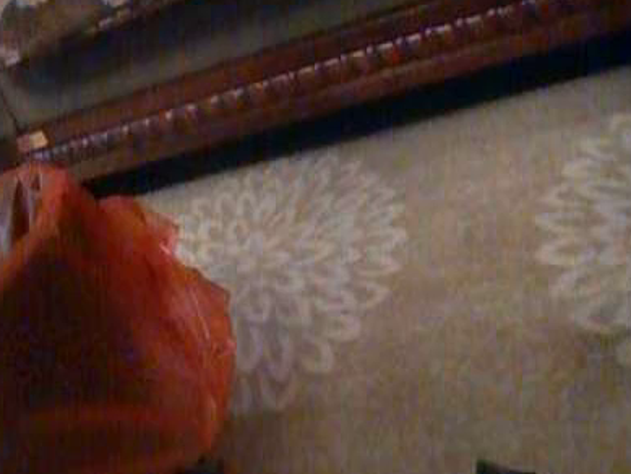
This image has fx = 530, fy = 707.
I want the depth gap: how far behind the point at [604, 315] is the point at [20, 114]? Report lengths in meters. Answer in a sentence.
It's 0.394 m deeper.
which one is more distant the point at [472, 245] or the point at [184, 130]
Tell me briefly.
The point at [184, 130].
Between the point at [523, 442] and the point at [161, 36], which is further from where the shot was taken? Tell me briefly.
The point at [161, 36], by depth.
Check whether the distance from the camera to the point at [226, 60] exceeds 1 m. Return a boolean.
False
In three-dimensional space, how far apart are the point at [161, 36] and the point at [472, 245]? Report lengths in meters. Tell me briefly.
0.508 m
